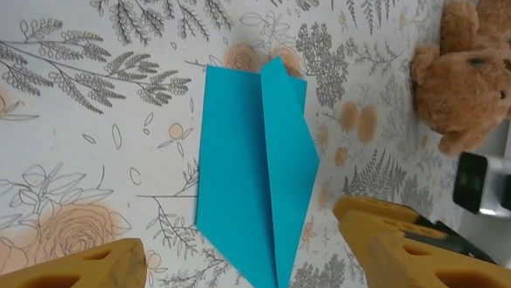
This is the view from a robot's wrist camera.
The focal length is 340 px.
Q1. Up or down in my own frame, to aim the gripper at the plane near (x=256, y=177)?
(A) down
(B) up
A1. A

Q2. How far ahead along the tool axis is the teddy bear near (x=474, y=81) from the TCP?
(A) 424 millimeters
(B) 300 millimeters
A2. B

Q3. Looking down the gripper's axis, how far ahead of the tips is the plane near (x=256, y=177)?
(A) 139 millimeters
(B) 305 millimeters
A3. A

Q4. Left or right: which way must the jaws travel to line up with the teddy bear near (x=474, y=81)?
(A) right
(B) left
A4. A

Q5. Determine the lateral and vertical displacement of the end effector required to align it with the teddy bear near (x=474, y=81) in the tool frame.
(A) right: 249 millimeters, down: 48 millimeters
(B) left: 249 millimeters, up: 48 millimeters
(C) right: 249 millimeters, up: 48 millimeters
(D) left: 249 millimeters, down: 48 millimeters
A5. A

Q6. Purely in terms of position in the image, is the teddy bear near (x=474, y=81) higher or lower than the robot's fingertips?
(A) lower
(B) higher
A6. B

